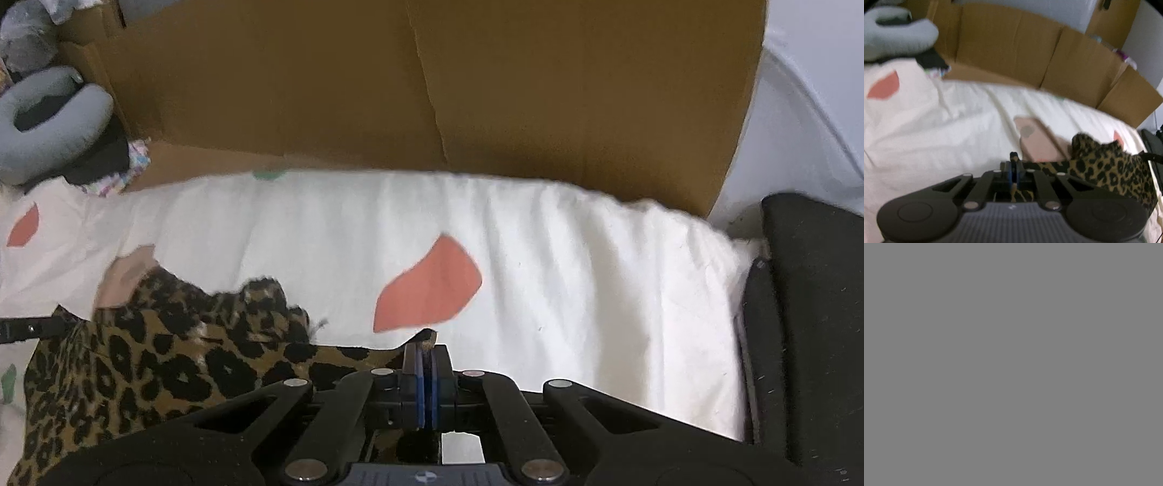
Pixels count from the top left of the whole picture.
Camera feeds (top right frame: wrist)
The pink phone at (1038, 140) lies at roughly 219mm from the camera.
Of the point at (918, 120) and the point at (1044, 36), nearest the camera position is the point at (918, 120).
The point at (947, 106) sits 214mm from the camera.
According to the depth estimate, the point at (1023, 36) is 301mm from the camera.
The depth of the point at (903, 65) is 183mm.
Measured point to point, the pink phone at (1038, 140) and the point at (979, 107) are 114mm apart.
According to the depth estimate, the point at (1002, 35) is 311mm from the camera.
